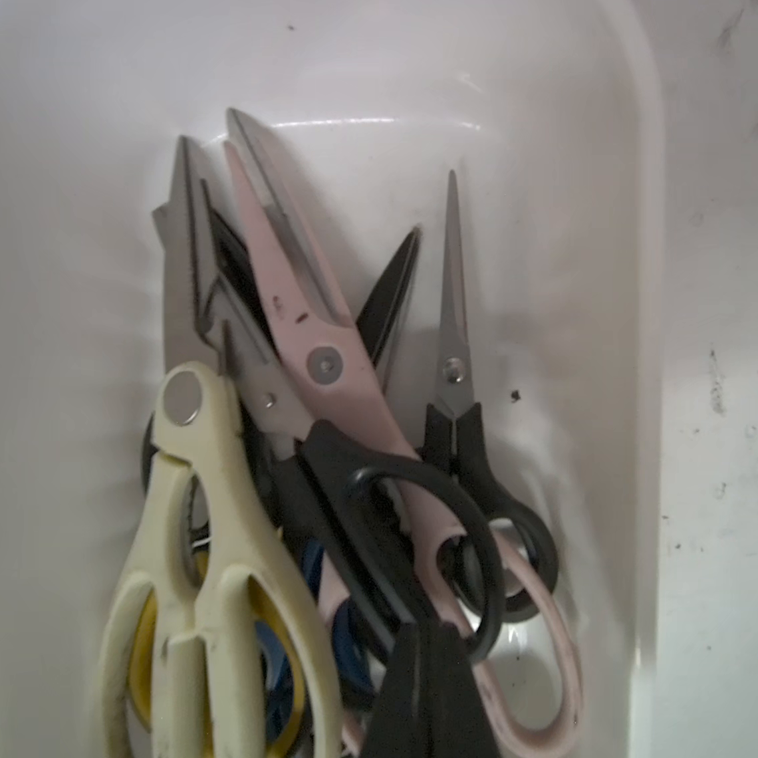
To be level with the scissors at (206, 635), the gripper must still advance 1.8 cm.
Centering the tool tip on the scissors at (206, 635) calls for a sideways translation of 5.8 cm left.
